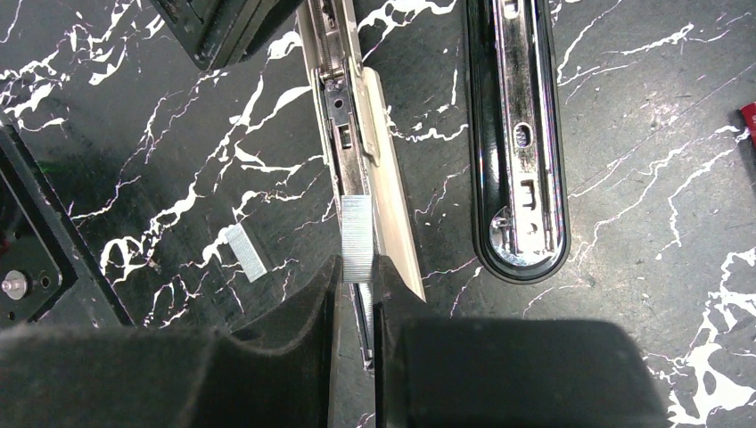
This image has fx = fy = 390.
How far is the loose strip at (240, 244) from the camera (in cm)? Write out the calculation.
True span ≈ 3.2 cm
Opposite edges: (231, 227), (259, 277)
Span in the image = √((259 - 231)² + (277 - 227)²) = 57 px
Depth = focal length × true span / span in the image = 390 × 3.2 / 57 = 21.9 cm
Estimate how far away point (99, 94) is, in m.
0.246
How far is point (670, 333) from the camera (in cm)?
16.5
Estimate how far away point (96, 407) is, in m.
0.030
